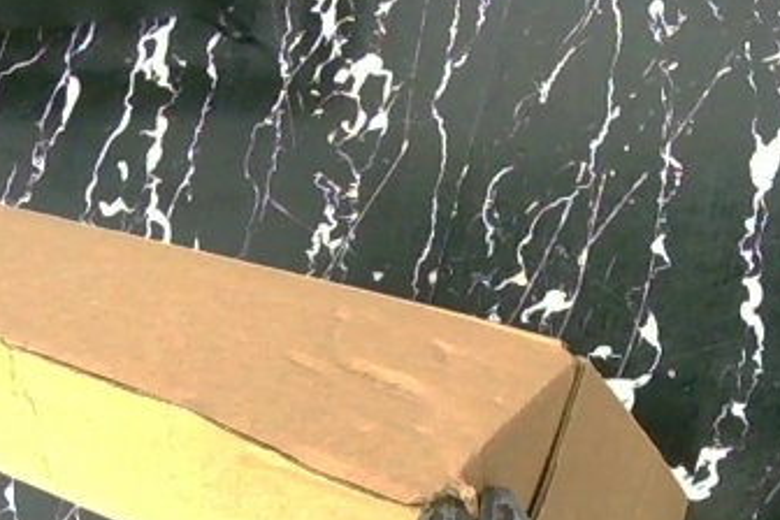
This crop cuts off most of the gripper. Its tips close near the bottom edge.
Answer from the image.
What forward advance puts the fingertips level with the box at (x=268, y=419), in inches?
0.6 inches
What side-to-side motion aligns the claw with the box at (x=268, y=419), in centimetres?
left 3.6 centimetres
